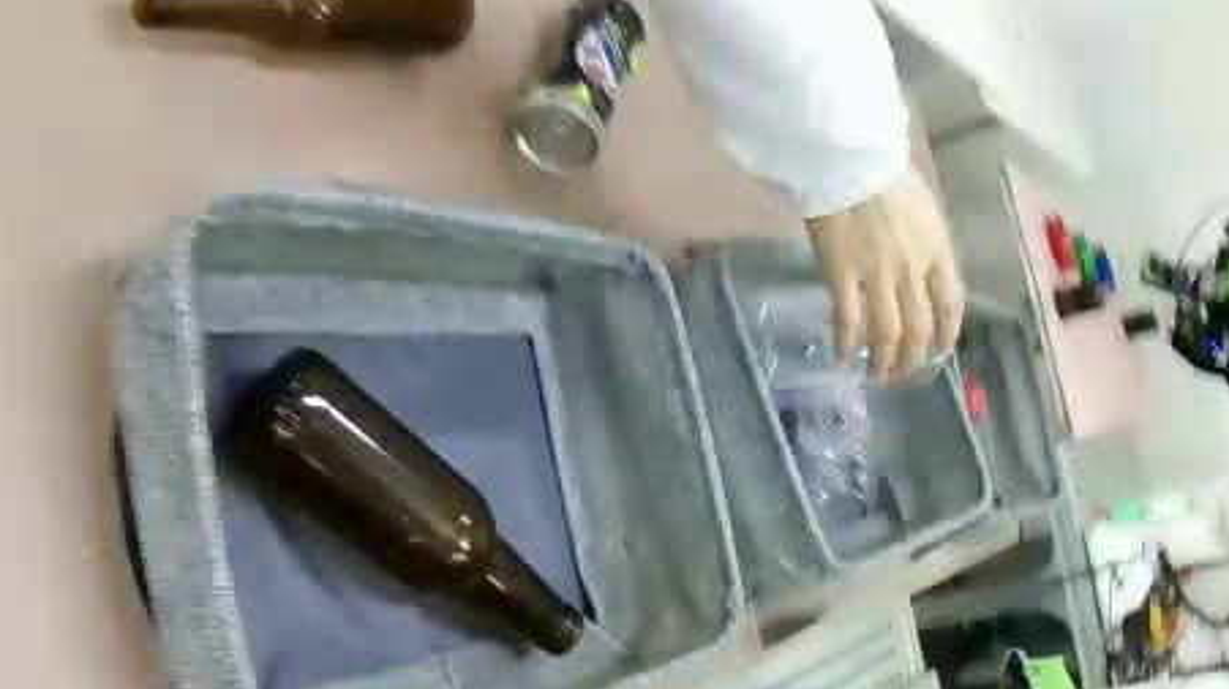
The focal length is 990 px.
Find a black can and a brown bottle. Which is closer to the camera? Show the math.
Black can: pixel (562, 118), depth ≈ 55.6 cm
Brown bottle: pixel (314, 434), depth ≈ 37.3 cm
Compare the depths: 37.3 < 55.6
Closer to the camera: brown bottle
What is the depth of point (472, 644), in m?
0.47
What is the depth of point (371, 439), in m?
0.39
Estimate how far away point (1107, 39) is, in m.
3.23
